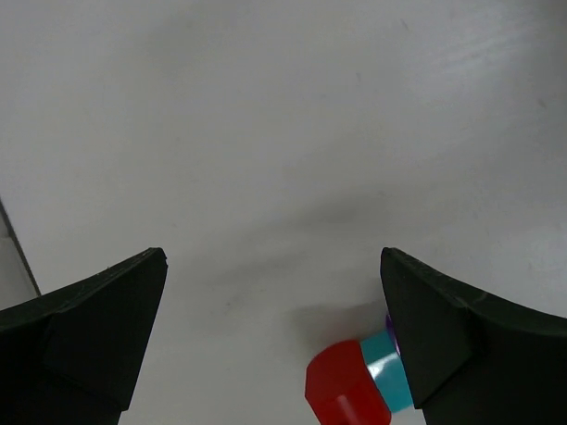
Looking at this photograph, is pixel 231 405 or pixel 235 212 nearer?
pixel 235 212

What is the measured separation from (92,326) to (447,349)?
9.2cm

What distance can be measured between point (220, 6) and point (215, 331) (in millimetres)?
227

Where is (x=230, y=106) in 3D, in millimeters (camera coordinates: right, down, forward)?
(-35, -70, 237)

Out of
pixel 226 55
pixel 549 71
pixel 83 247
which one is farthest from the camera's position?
pixel 83 247

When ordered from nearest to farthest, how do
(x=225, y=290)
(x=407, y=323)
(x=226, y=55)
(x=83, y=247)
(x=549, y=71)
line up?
(x=407, y=323) < (x=549, y=71) < (x=226, y=55) < (x=225, y=290) < (x=83, y=247)

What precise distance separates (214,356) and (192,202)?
123 mm

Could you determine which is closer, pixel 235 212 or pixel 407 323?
pixel 407 323

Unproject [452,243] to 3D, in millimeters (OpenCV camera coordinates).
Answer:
(97, 18, 207)

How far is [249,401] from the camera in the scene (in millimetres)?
281

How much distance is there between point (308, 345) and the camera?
0.831 feet

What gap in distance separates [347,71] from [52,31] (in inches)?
9.08

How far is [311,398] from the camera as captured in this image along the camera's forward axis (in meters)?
0.199

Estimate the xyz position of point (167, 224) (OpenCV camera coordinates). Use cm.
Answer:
(-8.8, 0.9, 27.4)

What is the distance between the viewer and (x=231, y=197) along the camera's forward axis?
0.822 feet

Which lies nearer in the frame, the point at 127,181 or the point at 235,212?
the point at 235,212

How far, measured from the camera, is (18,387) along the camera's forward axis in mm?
70

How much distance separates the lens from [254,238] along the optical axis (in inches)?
9.87

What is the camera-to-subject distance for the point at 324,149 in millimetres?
222

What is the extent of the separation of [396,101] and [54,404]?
0.650 ft

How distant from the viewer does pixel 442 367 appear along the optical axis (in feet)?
0.304

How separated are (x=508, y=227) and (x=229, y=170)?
17.1 centimetres

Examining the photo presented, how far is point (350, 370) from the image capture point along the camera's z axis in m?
0.205
